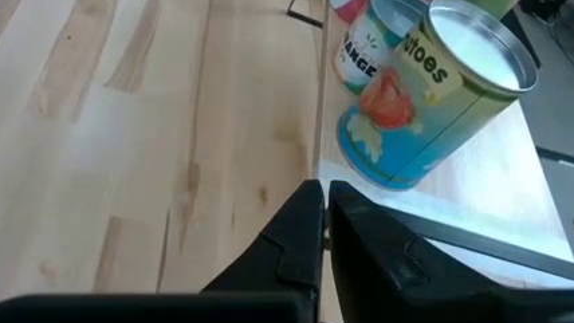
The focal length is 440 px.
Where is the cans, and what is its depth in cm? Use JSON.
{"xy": [436, 93], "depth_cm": 21.5}
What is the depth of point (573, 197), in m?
2.083
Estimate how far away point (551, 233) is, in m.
0.306
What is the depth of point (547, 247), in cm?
29.6
